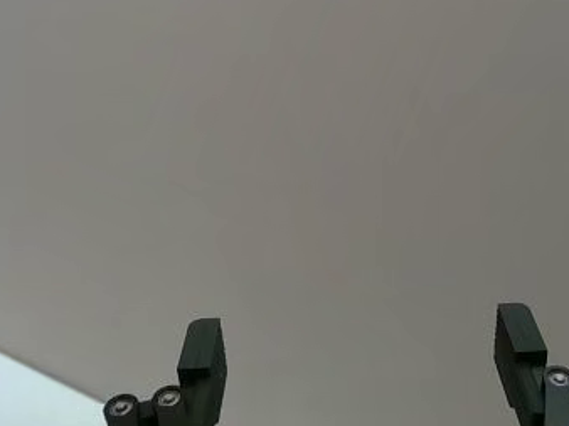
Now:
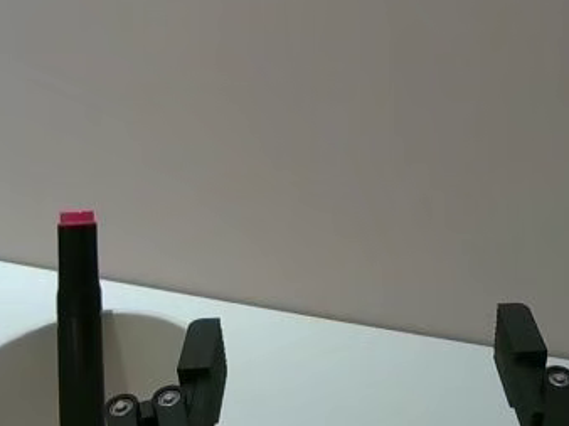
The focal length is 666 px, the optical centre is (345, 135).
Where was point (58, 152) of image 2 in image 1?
[134, 279]
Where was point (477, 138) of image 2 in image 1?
out of view
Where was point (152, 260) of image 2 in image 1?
hidden
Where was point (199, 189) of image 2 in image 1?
[272, 358]
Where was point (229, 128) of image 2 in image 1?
[321, 304]
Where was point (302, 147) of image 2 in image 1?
[397, 345]
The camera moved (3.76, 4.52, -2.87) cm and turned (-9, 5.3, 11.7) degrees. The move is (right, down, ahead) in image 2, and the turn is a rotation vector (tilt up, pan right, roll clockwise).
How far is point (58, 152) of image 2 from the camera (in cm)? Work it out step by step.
Same point in image 1: (134, 279)
Lens distortion: small
With the camera's turn undone = (134, 279) rotated by (9, -5.3, -11.7) degrees = (95, 222)
Parallax in y = 222 - 152 = 70 px
Pixels from centre = 222 - 135 = 87 px
Depth = (focal length * move down - pixels from centre * move ahead) / parallax = (666 * 4.52 - 87 * (-2.87)) / 70 = (3010.32 - (-249.69)) / 70 = 3260.01 / 70 = 46.6 cm
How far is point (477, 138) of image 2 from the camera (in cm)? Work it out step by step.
Same point in image 1: out of view, so can't triangulate
Estimated depth ≈ 37.3 cm
